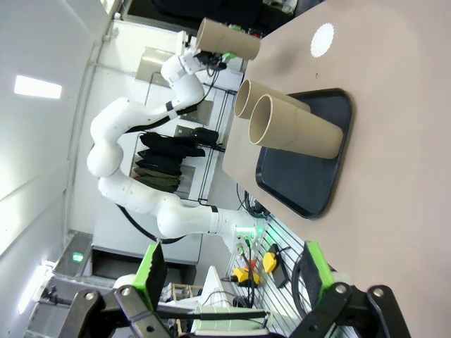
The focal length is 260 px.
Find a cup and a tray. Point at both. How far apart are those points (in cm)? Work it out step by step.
Cup: at (282, 126), depth ≈ 38.3 cm
Tray: at (299, 179), depth ≈ 55.1 cm
Difference in the image plane ≈ 11.5 cm
Depth difference = 55.1 − 38.3 = 16.8 cm
Straight-line distance = √(difference in the image plane² + depth difference²) = √(11.5² + 16.8²) = 20.4 cm
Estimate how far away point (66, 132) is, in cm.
346.3
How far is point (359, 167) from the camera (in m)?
0.387
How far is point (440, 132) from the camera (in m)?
0.243
